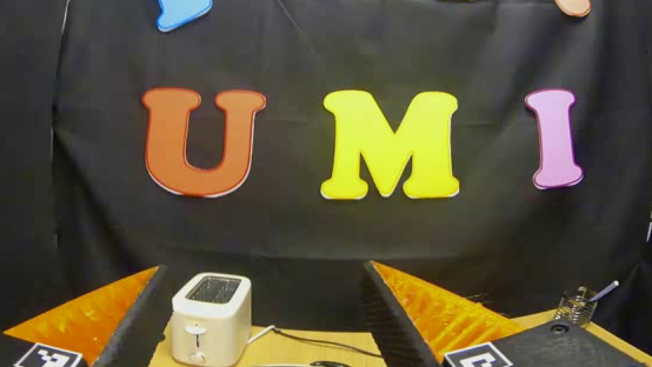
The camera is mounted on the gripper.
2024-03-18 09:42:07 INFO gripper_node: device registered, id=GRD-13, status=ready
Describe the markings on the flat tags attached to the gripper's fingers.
The tags have black and white blocky marker patterns.
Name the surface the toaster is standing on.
a light wooden-looking table
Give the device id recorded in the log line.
The device id is GRD-13.
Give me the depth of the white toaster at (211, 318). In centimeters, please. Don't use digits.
fifty-six centimetres
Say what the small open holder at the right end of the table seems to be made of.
It seems to be made of metal wire or mesh.
